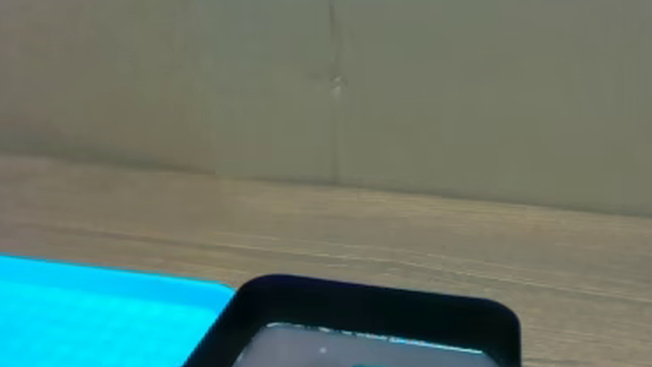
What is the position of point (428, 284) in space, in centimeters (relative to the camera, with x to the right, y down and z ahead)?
(8.6, 8.4, 46.5)

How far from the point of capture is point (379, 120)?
61.1 cm

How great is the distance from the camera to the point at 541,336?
1.303ft

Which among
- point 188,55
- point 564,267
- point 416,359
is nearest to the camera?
point 416,359

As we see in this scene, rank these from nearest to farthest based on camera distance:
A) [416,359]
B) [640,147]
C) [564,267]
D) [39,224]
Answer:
[416,359] → [564,267] → [640,147] → [39,224]

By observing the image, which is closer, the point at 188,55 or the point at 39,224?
the point at 39,224

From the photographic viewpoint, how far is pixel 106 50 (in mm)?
677

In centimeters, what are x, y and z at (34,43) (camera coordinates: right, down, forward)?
(-33.8, -16.4, 71.1)

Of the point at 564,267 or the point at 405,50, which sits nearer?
the point at 564,267

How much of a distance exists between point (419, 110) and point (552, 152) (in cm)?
14.3

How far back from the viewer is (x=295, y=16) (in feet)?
1.929

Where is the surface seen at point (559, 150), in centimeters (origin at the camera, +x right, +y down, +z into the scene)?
(24.0, -3.4, 56.9)

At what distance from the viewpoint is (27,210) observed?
2.032 ft

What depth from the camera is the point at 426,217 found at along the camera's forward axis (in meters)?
0.578

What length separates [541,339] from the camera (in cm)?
39.3

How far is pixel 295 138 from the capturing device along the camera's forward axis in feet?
2.129

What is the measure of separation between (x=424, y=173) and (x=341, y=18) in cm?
18.5

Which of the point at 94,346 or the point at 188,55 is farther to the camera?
the point at 188,55

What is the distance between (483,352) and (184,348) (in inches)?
8.00

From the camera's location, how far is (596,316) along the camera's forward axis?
414 mm

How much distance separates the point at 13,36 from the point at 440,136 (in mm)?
517

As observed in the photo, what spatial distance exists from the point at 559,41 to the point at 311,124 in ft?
0.877

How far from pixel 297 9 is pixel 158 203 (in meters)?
0.249
